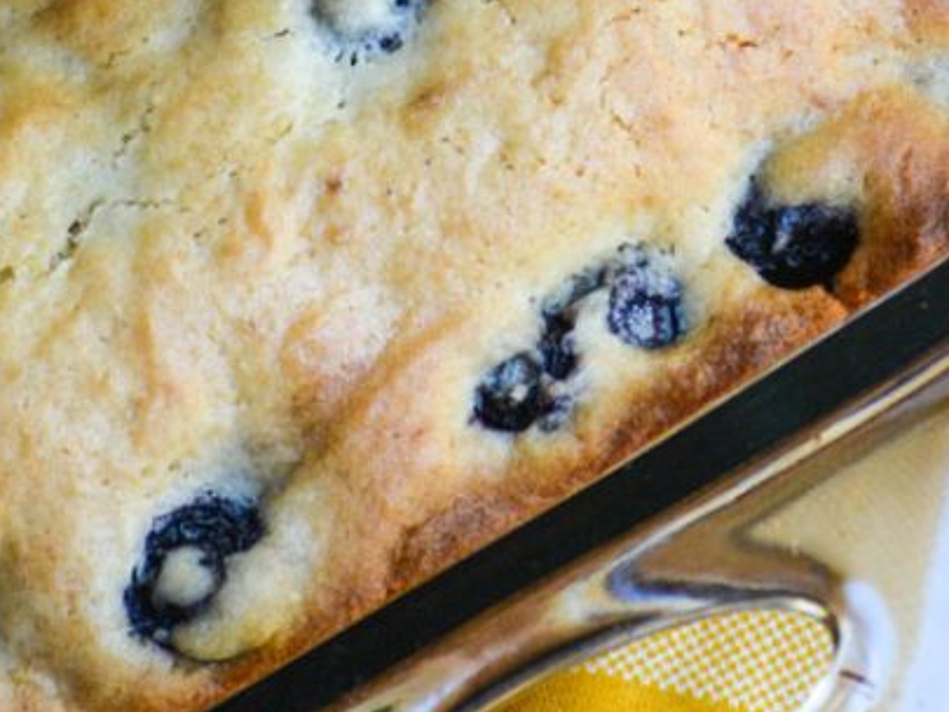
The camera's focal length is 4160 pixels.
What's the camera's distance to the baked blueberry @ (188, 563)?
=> 41.0 centimeters.
